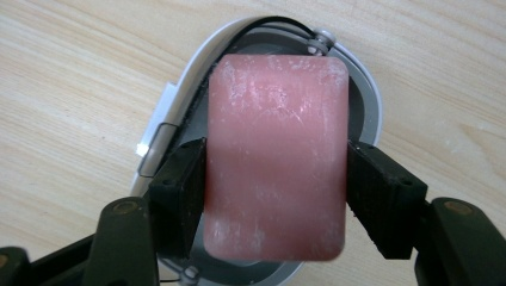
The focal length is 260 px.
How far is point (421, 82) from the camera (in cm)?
15.0
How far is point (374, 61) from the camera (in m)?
0.150
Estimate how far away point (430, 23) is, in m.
0.145
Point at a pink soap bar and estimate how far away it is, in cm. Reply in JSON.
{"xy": [278, 119], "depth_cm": 8.3}
